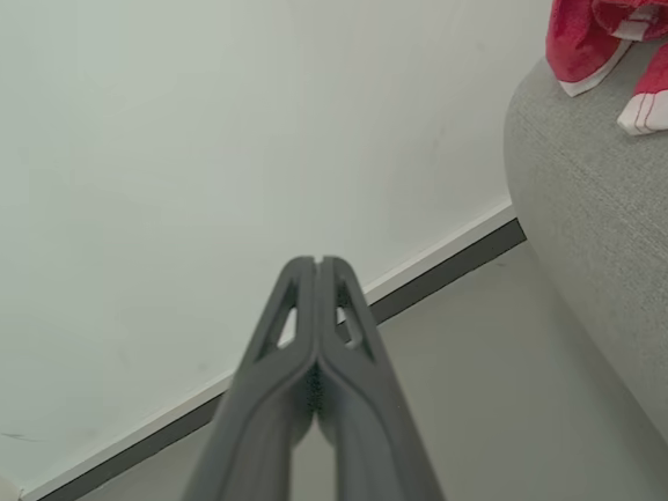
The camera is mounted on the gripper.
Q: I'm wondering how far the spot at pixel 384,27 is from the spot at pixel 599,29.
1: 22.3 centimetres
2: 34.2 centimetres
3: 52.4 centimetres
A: 2: 34.2 centimetres
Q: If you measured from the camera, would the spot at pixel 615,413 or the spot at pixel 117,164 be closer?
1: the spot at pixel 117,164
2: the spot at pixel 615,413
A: 2: the spot at pixel 615,413
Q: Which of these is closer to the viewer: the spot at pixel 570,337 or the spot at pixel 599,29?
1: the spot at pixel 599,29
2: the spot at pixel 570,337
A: 1: the spot at pixel 599,29
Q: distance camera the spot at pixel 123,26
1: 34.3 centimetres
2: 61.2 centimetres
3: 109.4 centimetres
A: 2: 61.2 centimetres
